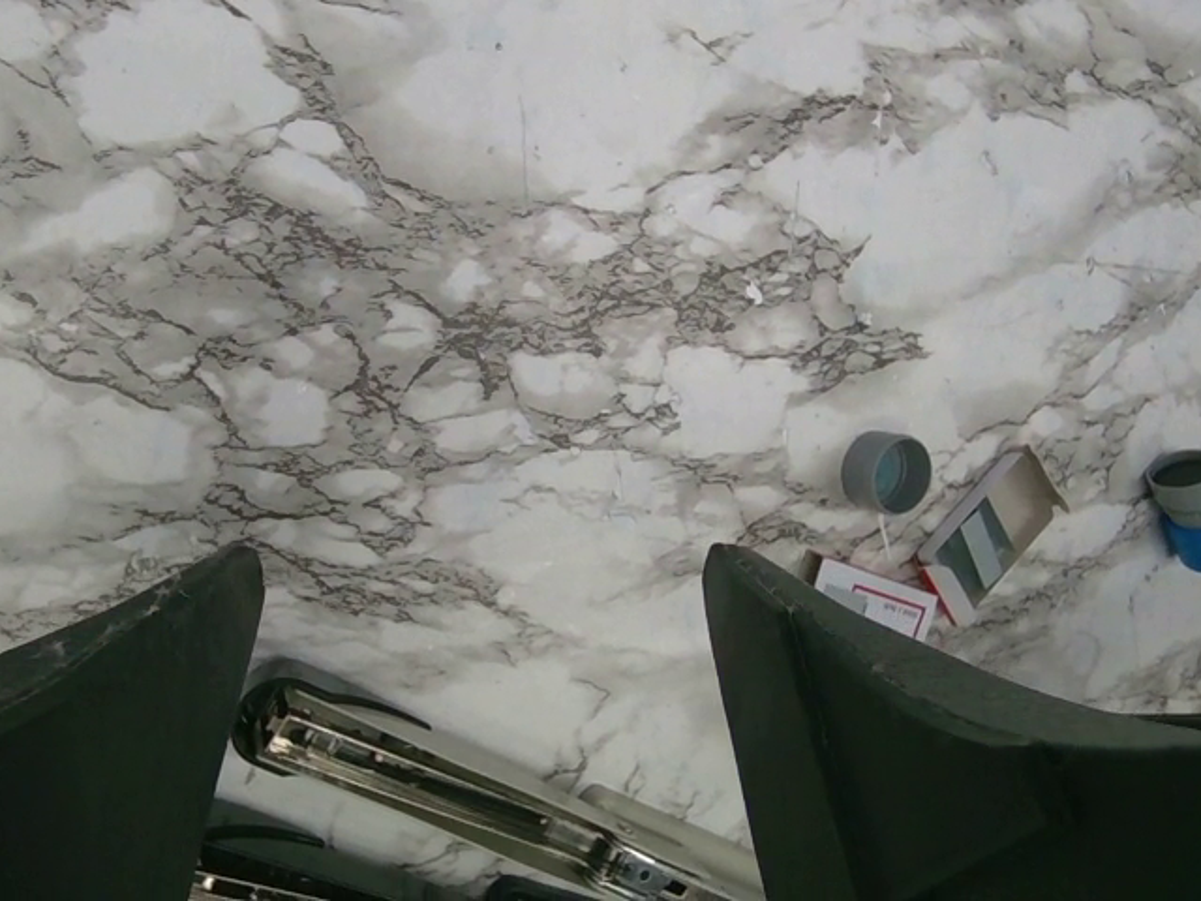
> is the grey cap over 2 centimeters wide
yes
> which one is more distant the blue-and-white cylinder or the grey cap
the blue-and-white cylinder
